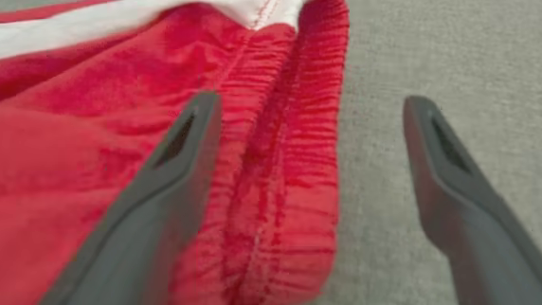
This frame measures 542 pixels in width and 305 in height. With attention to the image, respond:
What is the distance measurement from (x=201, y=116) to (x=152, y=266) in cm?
3.3

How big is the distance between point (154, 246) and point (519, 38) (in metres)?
0.180

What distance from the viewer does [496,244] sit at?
0.236ft

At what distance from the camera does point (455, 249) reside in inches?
3.10

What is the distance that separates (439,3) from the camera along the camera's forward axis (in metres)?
0.211

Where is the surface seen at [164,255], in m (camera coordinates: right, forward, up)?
(-0.017, 0.078, -0.016)

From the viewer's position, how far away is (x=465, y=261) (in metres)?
0.075

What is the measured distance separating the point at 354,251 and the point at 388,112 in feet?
0.180

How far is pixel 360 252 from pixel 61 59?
11.2cm

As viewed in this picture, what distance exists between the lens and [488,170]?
0.481 ft

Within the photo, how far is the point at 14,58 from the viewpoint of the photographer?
0.159 metres

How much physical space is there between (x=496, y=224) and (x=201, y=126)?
0.186 feet

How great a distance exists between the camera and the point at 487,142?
15.3 cm

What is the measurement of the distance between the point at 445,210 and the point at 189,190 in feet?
0.149

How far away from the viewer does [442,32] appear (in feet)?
0.635

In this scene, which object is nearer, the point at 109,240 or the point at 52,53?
the point at 109,240

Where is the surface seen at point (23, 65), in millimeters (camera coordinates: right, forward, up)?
(-81, 157, 29)

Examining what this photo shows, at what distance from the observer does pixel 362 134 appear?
0.160 metres

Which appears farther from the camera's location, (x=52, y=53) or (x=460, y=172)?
(x=52, y=53)

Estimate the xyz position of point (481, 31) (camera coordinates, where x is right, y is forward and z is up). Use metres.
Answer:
(0.093, 0.192, 0.053)
